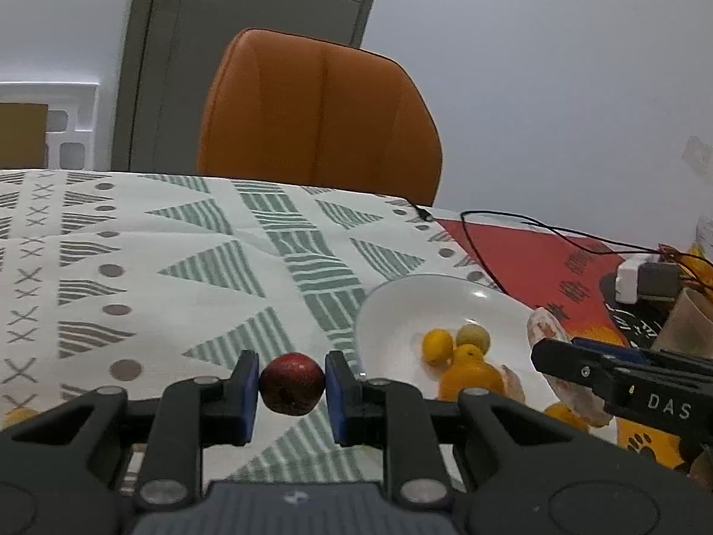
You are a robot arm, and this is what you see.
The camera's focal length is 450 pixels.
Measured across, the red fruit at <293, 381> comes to 1.9 centimeters.
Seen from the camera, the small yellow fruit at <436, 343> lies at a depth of 29.2 centimeters.
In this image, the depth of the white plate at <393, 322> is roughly 29.8 centimeters.
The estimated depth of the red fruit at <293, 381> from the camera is 12.6 centimeters.
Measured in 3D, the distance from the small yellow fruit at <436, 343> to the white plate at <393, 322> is 3.4 centimeters.
